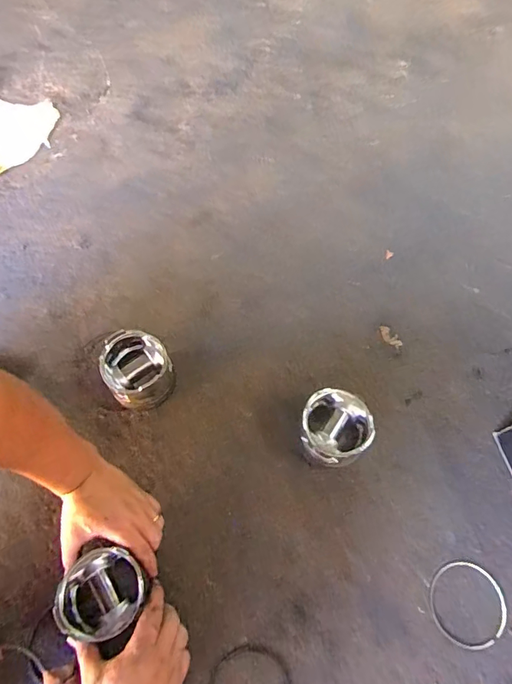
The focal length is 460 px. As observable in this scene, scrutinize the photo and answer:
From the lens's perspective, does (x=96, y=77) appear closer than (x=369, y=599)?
No

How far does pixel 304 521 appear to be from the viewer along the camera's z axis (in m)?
0.63

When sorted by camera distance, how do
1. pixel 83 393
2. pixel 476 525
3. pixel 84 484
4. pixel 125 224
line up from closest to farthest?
pixel 84 484 → pixel 476 525 → pixel 83 393 → pixel 125 224

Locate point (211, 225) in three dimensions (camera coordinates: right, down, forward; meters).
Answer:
(-0.081, -0.211, 0.836)

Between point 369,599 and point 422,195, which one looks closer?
point 369,599

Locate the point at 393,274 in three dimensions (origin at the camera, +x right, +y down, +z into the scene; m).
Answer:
(0.242, -0.118, 0.809)

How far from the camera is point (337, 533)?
62.2cm

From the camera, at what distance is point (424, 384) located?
2.376 ft

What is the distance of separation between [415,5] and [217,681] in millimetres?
1457

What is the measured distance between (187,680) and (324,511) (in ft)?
0.85

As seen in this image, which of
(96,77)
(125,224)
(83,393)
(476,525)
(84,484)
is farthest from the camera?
(96,77)

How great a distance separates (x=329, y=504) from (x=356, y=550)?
6.7 cm

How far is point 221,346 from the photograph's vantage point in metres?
0.73

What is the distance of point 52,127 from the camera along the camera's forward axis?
0.93 meters

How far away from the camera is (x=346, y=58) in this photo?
1060mm

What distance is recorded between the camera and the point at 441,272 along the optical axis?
0.81 m

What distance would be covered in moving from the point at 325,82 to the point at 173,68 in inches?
13.36

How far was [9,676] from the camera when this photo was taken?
53.5 centimetres

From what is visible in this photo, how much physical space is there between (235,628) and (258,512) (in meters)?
0.14

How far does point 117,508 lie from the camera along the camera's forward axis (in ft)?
1.83

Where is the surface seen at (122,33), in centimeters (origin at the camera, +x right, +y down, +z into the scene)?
(-30.7, -71.1, 106.2)

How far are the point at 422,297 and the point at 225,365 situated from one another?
36.1 cm

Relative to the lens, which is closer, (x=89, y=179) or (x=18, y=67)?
(x=89, y=179)
